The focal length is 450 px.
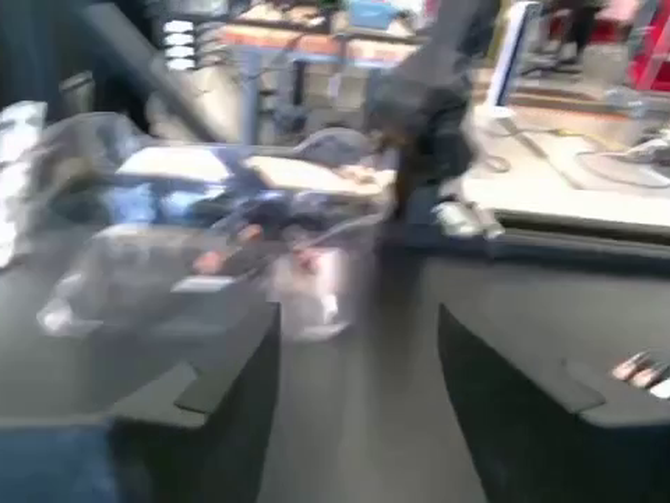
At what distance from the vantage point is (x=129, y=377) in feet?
0.939

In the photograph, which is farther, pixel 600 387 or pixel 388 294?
pixel 388 294

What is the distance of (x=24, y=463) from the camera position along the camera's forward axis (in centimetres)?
3.3

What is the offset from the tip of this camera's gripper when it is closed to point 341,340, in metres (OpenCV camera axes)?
(-0.001, 0.048, 0.231)

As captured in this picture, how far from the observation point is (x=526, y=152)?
351.7 cm

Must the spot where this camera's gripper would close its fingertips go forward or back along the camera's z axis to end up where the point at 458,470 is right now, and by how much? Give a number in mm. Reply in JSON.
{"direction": "forward", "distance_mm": 154}

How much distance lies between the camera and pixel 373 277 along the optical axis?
415 mm

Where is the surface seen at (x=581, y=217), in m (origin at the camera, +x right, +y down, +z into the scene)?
(0.284, -0.039, 0.535)

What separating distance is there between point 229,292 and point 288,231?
107 mm

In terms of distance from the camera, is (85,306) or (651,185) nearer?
(85,306)

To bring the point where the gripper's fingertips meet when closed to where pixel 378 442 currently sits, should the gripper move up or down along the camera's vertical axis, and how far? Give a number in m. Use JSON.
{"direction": "down", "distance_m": 0.095}

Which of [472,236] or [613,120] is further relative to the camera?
[613,120]

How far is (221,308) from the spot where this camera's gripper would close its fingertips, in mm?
260

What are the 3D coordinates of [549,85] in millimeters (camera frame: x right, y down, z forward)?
(2068, -1599, 4460)

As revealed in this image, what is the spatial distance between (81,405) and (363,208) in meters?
0.304

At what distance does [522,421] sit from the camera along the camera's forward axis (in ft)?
0.238

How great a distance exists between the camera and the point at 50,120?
15.67 inches

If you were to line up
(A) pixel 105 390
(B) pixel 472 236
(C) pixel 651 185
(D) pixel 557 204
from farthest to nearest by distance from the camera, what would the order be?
(C) pixel 651 185
(D) pixel 557 204
(B) pixel 472 236
(A) pixel 105 390

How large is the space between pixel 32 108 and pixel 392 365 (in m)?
0.380

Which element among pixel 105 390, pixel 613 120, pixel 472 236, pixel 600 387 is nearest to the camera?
pixel 600 387

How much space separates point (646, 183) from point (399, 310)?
3618 mm

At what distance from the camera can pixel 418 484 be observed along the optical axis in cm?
25.3

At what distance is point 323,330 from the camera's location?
346mm

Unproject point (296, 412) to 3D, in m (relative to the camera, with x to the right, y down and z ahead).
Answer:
(-0.024, 0.101, 0.282)

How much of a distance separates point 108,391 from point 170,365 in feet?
0.135

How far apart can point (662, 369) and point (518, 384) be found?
1.202ft

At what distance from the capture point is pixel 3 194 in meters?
0.374
